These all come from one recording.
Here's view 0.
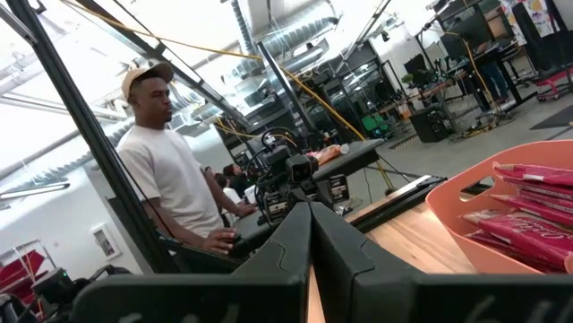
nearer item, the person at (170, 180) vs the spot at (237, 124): The person at (170, 180)
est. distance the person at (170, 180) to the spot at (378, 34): 16.7 ft
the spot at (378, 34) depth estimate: 16.6 ft
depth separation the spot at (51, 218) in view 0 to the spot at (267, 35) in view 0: 2.7 ft
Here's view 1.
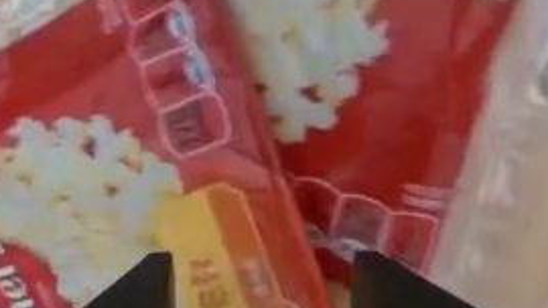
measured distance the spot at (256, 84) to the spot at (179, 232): 0.1 ft
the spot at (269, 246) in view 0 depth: 0.2 ft
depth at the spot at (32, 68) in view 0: 9.3 ft
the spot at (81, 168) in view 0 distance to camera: 13.2 ft
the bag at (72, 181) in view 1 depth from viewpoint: 0.5 ft
